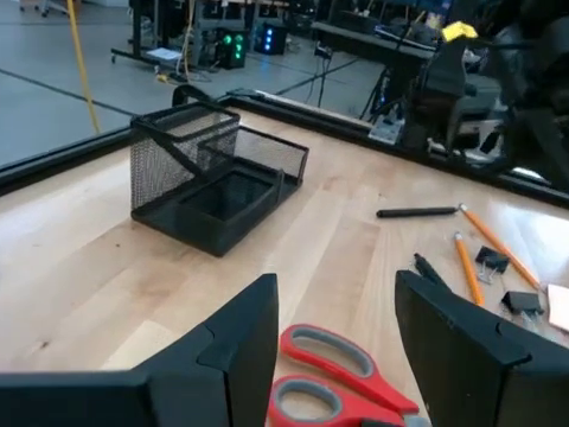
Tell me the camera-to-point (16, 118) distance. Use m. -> 2.529 m
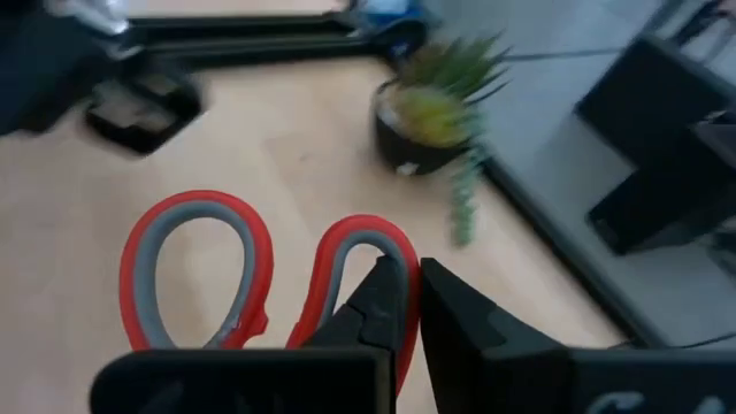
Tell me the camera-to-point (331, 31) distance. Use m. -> 0.477 m
